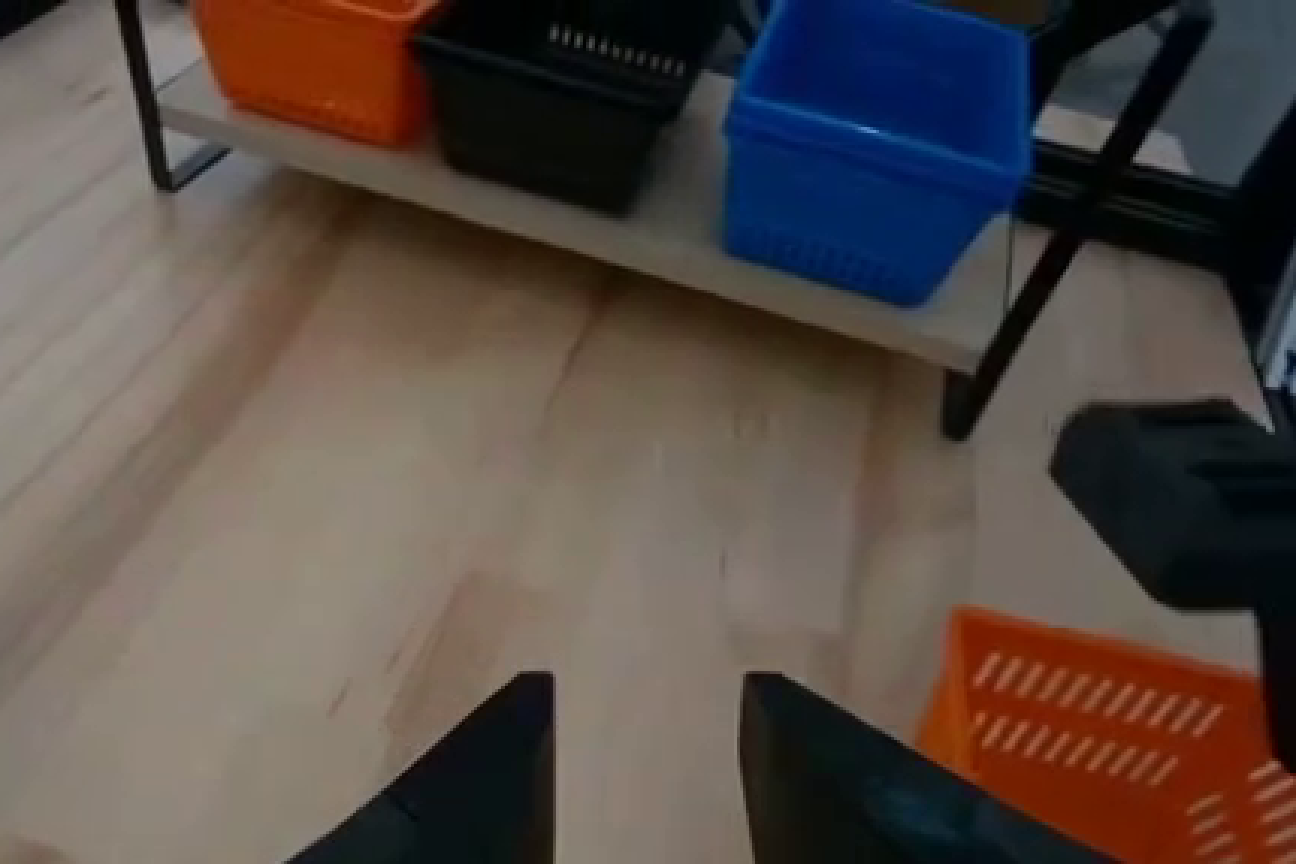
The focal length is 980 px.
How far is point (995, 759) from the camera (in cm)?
32.6
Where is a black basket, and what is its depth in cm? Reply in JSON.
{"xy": [560, 77], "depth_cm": 39.1}
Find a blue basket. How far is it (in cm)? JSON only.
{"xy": [871, 146], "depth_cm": 36.6}
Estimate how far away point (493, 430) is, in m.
0.403
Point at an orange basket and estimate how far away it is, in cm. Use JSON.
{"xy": [312, 64], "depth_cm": 42.1}
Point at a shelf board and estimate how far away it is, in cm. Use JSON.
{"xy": [663, 243], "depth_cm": 43.2}
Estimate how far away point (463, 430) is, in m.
0.401
